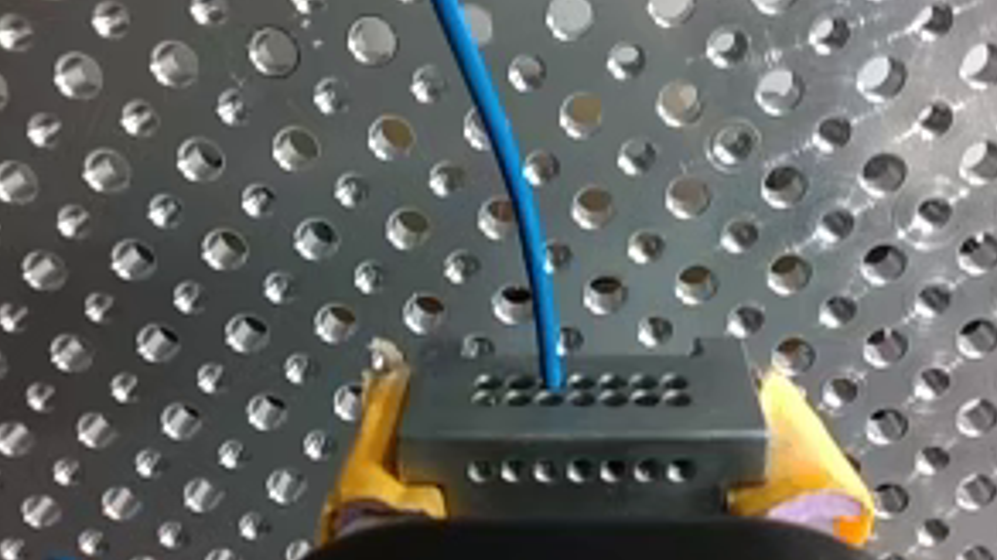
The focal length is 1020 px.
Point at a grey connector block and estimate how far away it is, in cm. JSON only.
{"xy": [633, 445], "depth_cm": 11.5}
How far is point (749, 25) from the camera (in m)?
0.203
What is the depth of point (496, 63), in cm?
20.7
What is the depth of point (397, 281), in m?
0.225
